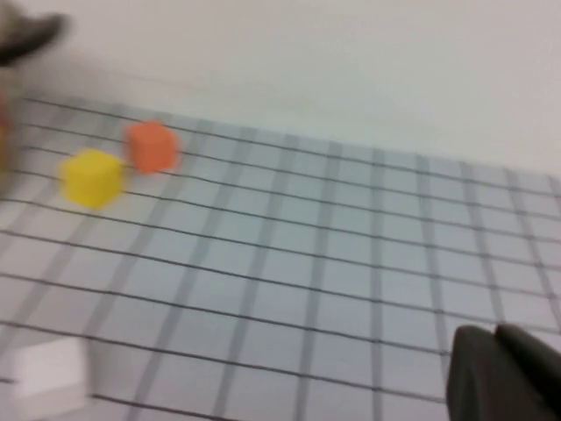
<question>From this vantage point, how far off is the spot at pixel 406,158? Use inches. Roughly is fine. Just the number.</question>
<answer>23</answer>
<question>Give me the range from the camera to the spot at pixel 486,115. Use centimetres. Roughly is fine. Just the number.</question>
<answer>55</answer>
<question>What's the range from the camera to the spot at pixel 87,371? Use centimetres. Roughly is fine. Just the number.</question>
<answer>33</answer>
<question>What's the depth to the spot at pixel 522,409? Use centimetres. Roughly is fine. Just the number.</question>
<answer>8</answer>
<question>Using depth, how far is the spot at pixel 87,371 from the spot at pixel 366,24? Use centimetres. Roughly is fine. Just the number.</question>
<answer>39</answer>
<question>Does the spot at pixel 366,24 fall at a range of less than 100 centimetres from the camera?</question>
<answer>Yes</answer>
